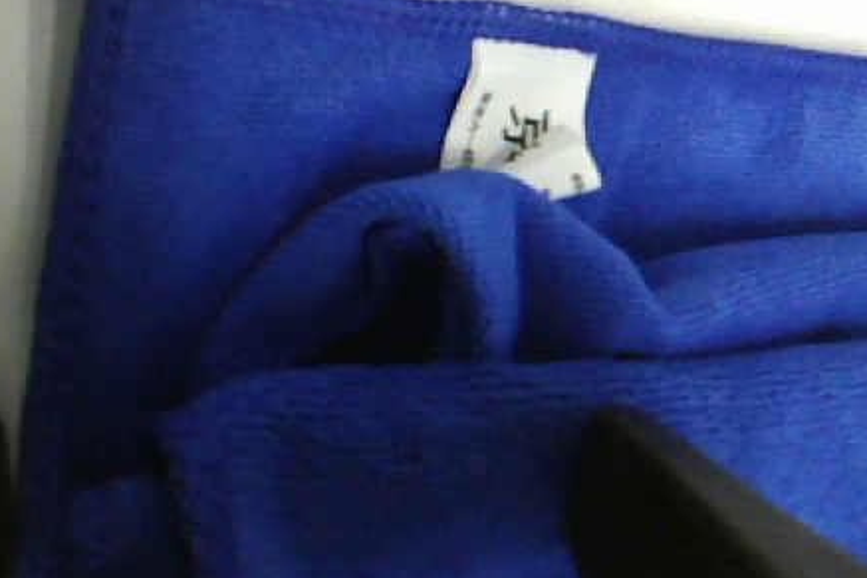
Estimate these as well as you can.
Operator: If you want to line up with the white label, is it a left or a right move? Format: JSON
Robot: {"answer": "right"}
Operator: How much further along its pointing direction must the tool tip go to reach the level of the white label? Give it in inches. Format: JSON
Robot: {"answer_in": 2}
